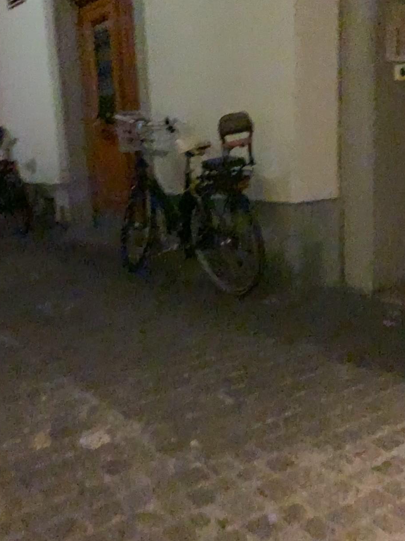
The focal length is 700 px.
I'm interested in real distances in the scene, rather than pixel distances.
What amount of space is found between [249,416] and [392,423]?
0.52 metres

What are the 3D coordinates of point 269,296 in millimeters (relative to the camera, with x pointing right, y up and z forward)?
(389, -154, 4037)

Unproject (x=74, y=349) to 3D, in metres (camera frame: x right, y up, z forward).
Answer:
(-0.63, -0.39, 3.43)

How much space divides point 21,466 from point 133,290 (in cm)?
210

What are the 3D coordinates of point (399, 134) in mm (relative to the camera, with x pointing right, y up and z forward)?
(1144, 791, 4063)

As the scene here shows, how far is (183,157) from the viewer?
183 inches

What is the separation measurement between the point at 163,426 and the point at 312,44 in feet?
7.93

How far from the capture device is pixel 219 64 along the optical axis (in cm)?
445

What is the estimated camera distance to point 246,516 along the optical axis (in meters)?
2.01

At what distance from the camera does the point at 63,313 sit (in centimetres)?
401

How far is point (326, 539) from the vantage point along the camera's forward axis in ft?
6.17

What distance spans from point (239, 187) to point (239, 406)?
1.90 metres

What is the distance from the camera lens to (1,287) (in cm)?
467

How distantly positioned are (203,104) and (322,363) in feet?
7.32

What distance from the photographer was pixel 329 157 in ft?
13.2

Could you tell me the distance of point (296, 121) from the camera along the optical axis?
401 cm

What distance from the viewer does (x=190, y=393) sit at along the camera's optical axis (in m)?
2.87
